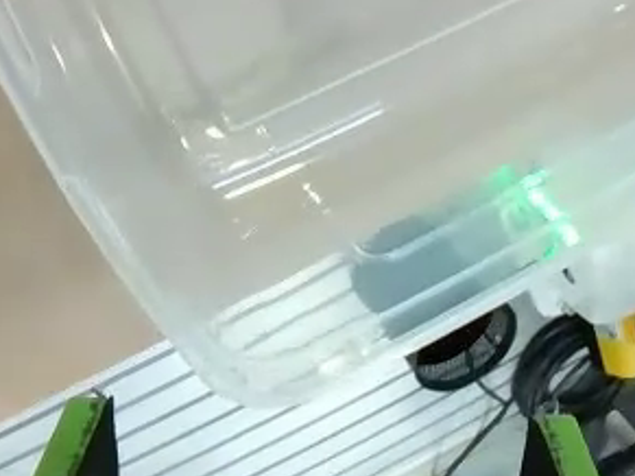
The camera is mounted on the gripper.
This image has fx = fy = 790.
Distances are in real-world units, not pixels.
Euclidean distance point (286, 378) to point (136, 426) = 361 mm
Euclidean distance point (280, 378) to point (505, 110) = 181 mm
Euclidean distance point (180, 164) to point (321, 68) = 68 mm
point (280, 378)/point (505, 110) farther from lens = Point (505, 110)
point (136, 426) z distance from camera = 583 mm
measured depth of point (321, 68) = 312 mm
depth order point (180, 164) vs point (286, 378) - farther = Point (180, 164)
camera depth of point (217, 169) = 319 mm
